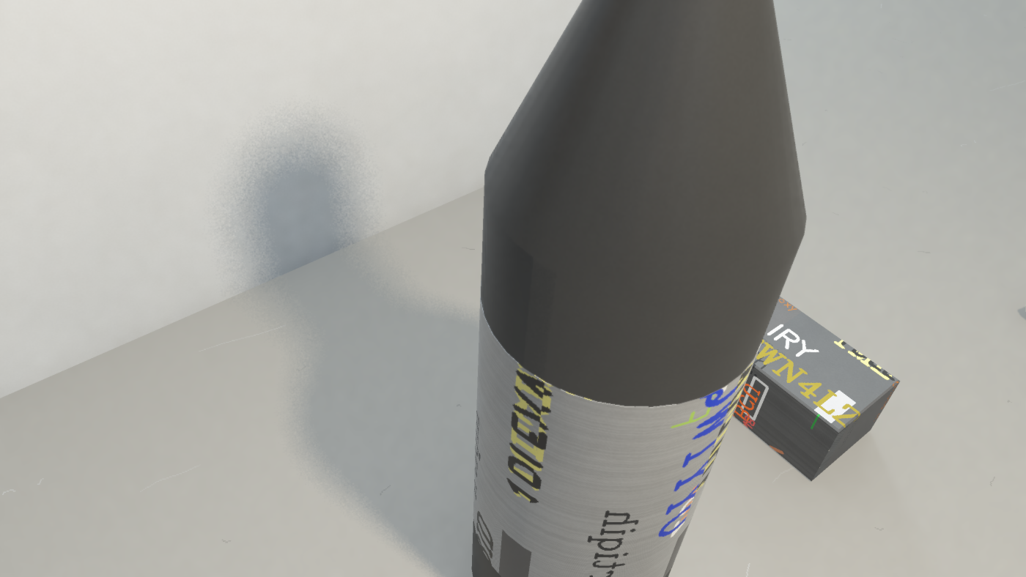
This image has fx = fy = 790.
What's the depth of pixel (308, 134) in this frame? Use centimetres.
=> Roughly 38.7 cm.
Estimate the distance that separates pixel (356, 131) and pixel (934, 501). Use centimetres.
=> Roughly 32.1 cm.
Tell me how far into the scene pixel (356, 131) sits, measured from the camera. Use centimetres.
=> Roughly 40.5 cm.
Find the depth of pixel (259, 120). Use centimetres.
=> Roughly 36.5 cm.
